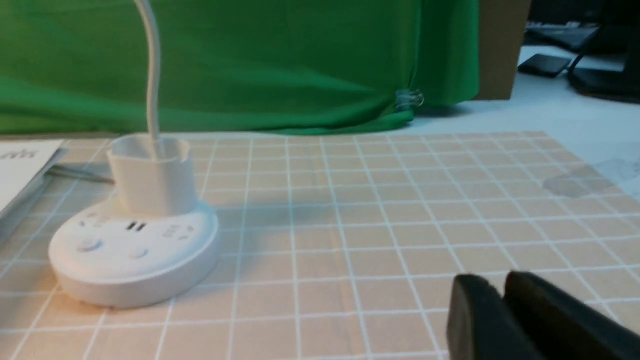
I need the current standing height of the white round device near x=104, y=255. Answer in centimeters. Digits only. 3.3
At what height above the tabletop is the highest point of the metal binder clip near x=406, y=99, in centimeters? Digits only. 5.0
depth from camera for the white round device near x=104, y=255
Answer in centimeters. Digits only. 34.6
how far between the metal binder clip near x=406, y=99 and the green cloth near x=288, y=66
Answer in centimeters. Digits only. 17.0
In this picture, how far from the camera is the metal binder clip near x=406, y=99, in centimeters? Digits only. 63.7
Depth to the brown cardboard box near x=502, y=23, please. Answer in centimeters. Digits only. 69.6
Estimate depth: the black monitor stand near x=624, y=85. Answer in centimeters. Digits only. 80.3
